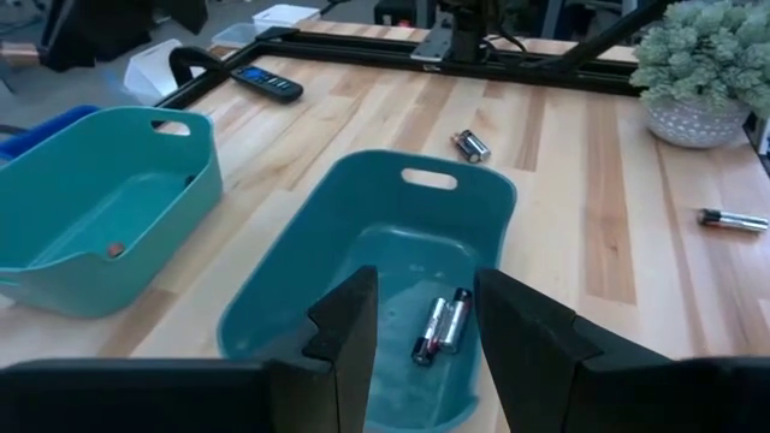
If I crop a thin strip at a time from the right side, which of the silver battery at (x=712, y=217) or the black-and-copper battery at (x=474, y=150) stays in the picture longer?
the black-and-copper battery
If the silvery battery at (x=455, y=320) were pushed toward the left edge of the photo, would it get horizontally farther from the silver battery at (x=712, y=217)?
yes
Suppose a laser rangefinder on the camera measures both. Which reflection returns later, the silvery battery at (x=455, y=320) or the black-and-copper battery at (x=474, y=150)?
the black-and-copper battery
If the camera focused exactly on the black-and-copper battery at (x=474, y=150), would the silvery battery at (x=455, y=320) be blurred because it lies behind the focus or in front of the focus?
in front of the focus
